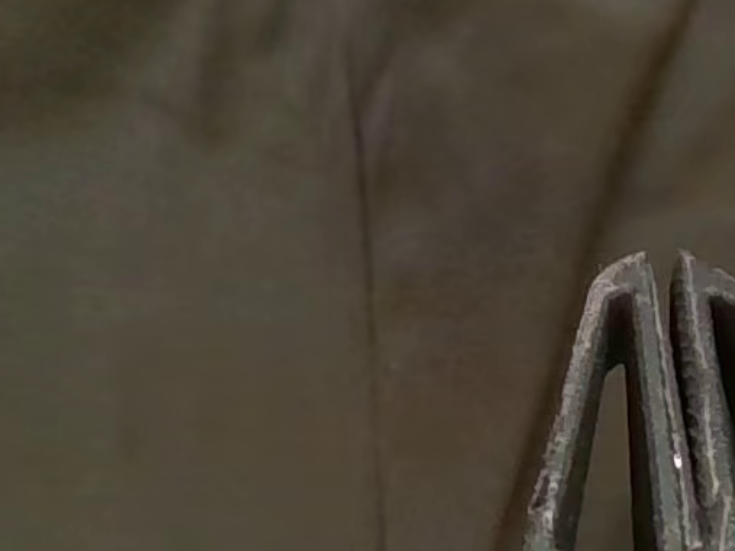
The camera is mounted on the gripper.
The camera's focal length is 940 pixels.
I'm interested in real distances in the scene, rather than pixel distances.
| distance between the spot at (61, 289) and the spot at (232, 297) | 1.2 in. |
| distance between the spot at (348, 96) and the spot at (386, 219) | 0.9 in. |
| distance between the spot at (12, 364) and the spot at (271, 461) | 1.9 in. |
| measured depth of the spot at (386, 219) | 6.7 in. |
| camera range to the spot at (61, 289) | 7.1 in. |
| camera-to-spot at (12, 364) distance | 7.1 in. |
